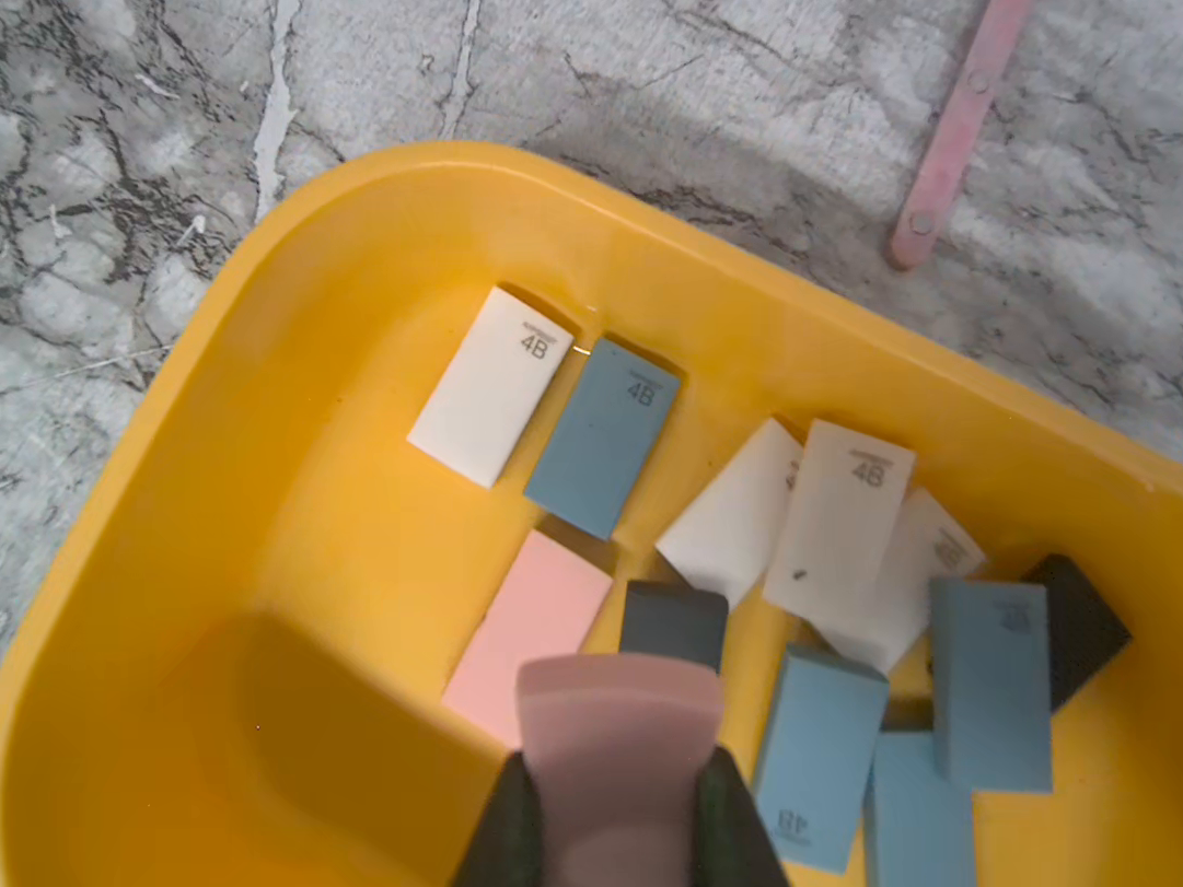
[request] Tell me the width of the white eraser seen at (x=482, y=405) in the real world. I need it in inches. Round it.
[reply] I'd put it at 1 inch.
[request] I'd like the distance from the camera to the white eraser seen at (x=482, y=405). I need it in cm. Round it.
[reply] That's 19 centimetres.
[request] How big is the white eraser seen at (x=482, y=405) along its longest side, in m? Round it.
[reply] It measures roughly 0.04 metres.
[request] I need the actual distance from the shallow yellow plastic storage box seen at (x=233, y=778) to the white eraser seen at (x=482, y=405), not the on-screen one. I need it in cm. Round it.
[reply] Approximately 10 centimetres.
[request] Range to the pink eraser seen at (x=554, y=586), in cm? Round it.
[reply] Its depth is about 18 centimetres.
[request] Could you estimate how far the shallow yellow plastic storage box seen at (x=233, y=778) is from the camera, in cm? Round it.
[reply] 17 centimetres from the camera.
